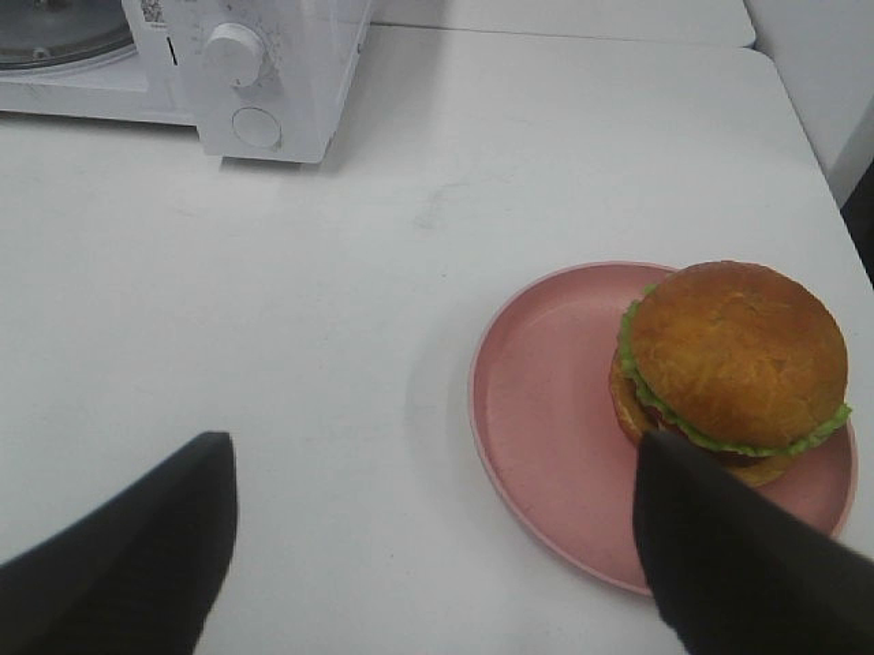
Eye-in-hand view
What's the approach distance from the fingertips to the pink plate at 541,411? (in m) A rough figure will do.
0.24 m
On which side, left or right, of the fingers is the pink plate at 541,411?
Right
